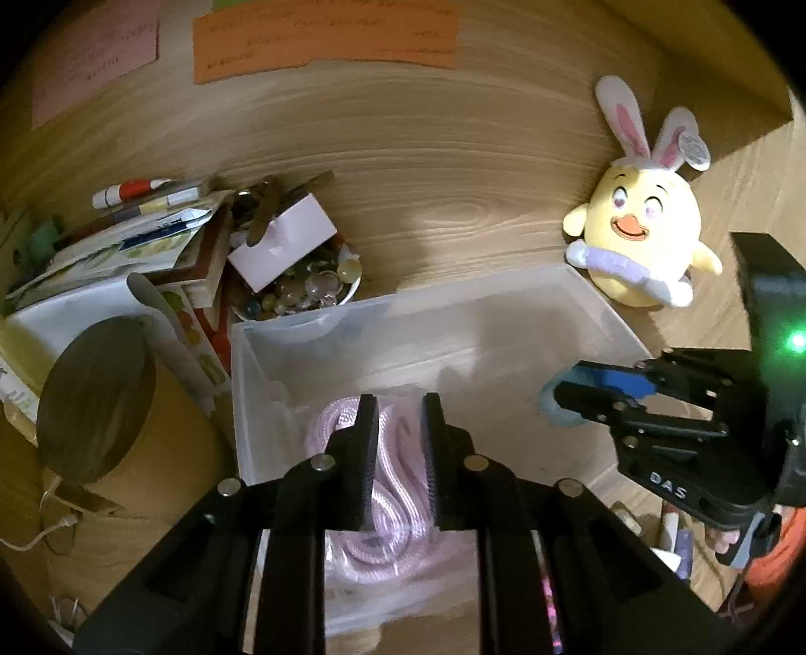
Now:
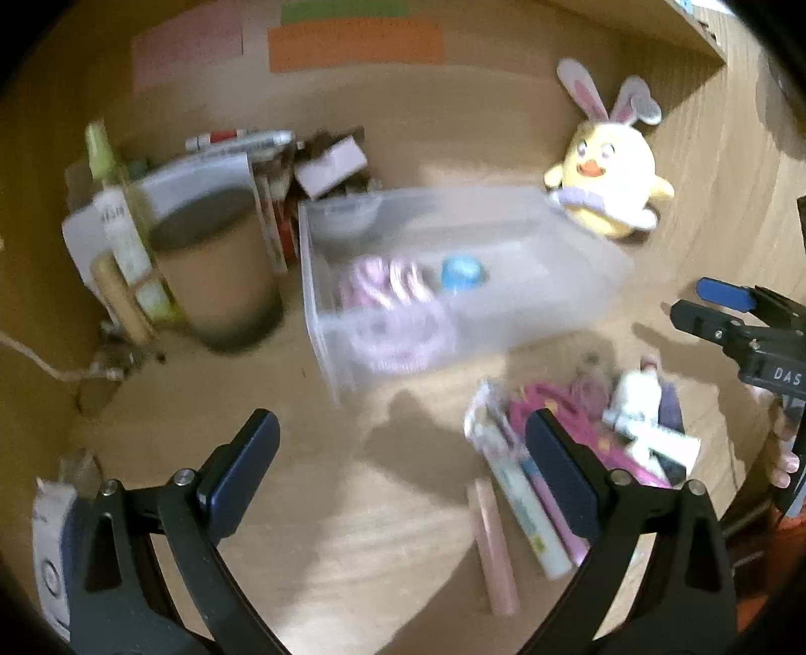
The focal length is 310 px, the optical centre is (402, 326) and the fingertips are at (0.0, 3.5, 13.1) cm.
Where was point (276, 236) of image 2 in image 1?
[210, 350]
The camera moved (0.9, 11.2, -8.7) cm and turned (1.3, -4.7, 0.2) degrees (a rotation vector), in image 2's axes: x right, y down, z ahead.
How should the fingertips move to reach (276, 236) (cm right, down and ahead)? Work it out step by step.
In image 1: (210, 350)
Lens distortion: too large to triangulate
Depth by eye ≈ 28.4 cm
Right of the camera ≈ -12.6 cm
Down from the camera ≈ -9.1 cm
From the fingertips = (right, down, depth) − fingertips = (-12.6, -9.1, 28.4) − (0.0, 3.5, 13.1) = (-12.6, -12.6, 15.3) cm
Between the fingers? no
